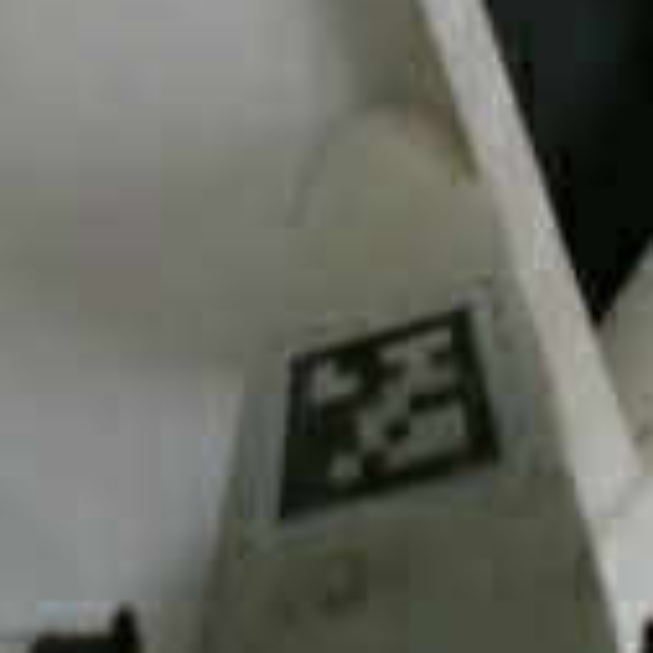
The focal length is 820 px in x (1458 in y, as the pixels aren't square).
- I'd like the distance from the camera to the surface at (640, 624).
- 122 mm.
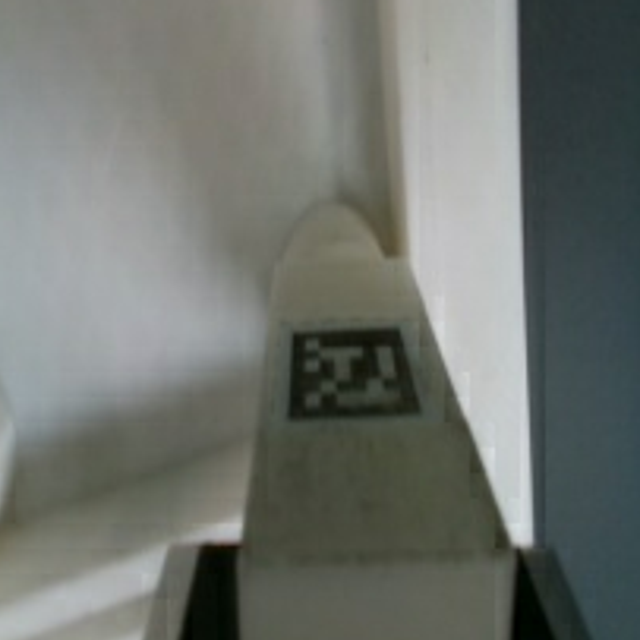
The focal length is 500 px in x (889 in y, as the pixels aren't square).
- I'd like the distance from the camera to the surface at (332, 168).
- 139 mm.
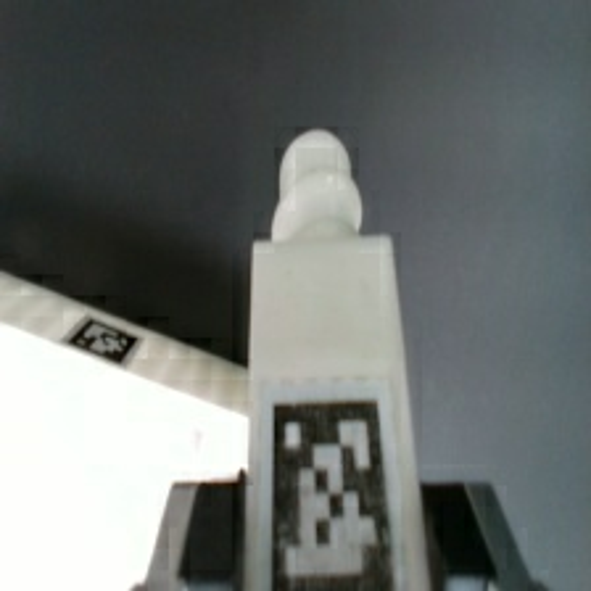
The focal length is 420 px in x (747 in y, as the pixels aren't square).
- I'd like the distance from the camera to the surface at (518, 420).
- 195 mm.
